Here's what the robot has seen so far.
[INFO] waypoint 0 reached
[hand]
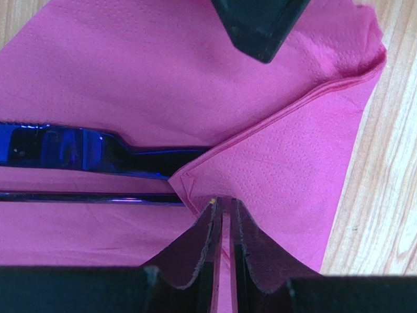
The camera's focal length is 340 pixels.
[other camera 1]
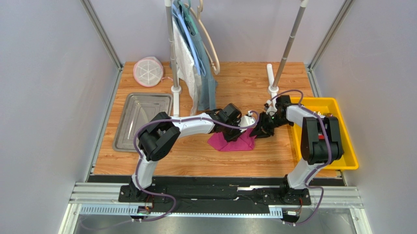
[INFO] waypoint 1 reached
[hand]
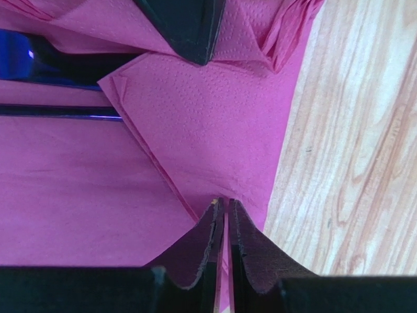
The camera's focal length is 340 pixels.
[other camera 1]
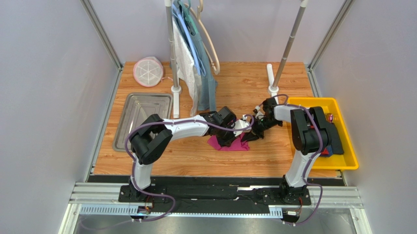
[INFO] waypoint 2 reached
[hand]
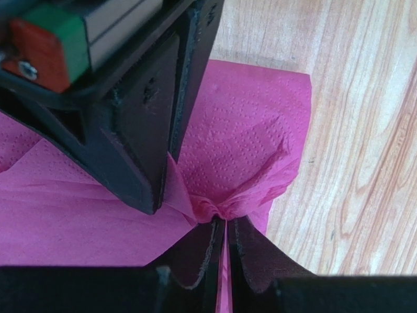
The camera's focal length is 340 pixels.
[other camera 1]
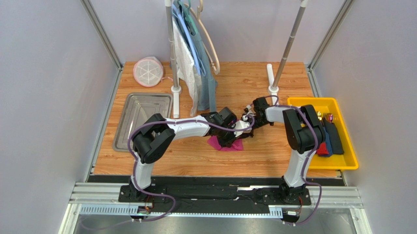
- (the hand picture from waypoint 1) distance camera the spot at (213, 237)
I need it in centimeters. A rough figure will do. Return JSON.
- {"estimate_cm": 10}
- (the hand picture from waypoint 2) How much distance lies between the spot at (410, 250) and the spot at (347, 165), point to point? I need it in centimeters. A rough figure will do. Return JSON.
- {"estimate_cm": 6}
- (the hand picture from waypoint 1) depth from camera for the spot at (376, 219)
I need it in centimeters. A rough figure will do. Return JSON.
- {"estimate_cm": 17}
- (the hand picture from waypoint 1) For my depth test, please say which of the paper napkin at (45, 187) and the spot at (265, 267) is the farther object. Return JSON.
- {"estimate": "paper napkin at (45, 187)"}
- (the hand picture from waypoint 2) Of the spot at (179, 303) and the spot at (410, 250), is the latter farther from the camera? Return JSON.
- {"estimate": true}
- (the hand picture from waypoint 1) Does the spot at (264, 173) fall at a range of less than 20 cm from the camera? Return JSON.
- {"estimate": true}
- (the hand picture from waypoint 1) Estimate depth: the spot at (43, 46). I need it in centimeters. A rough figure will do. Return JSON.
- {"estimate_cm": 14}
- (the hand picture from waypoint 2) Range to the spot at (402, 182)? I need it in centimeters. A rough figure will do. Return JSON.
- {"estimate_cm": 16}
